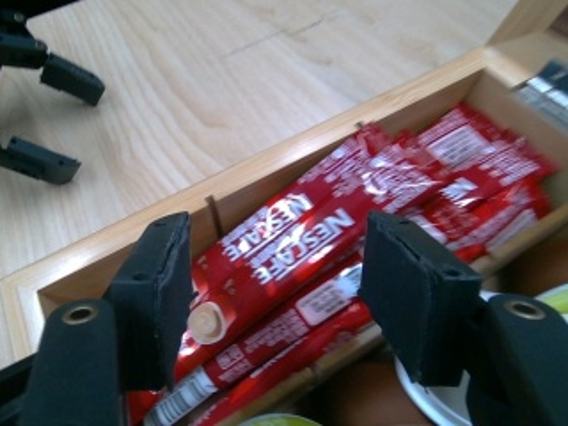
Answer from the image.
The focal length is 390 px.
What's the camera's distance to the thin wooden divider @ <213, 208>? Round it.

15 cm.

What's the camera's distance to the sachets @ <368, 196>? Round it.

14 cm.

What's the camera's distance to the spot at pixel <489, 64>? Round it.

18 cm.

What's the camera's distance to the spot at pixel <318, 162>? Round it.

16 cm.

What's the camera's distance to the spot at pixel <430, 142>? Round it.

18 cm.

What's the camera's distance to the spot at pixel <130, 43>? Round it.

31 cm.

